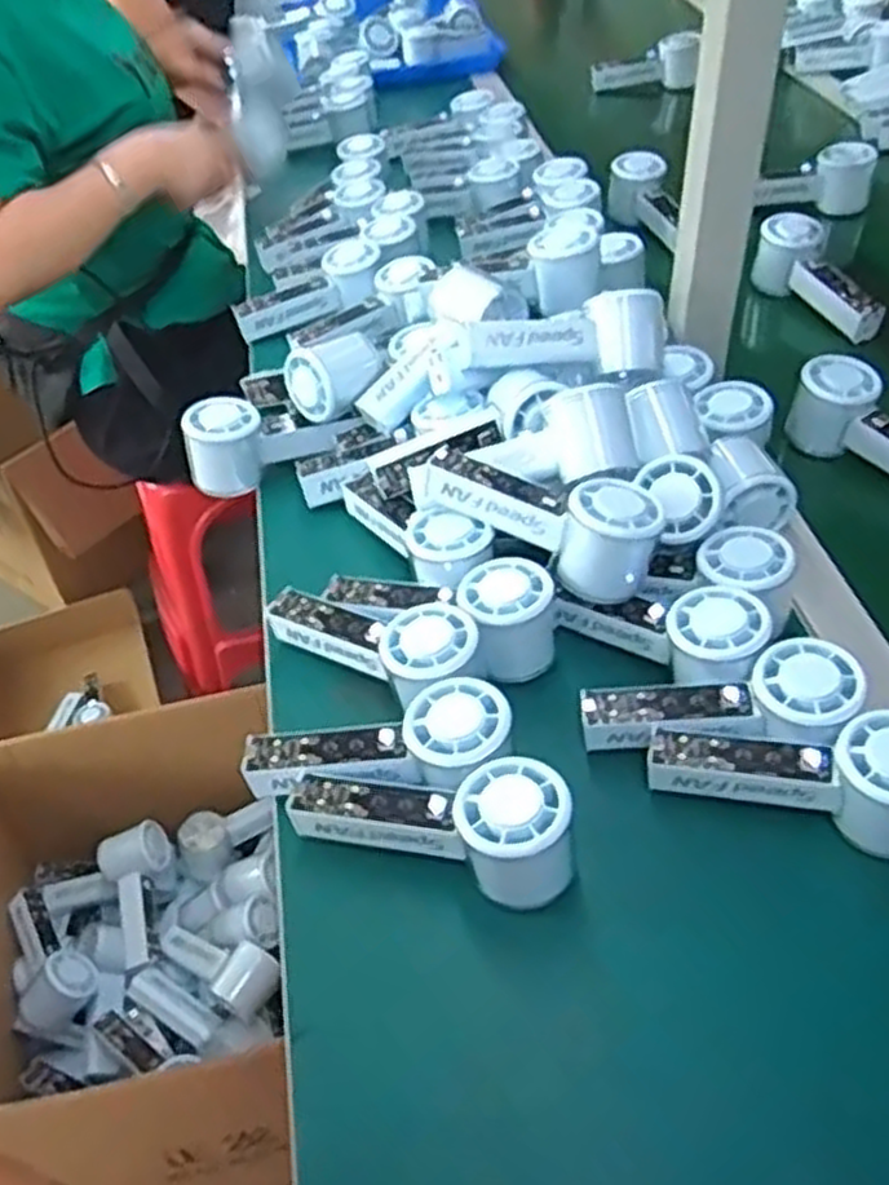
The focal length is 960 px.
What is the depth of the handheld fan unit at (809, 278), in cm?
89.6
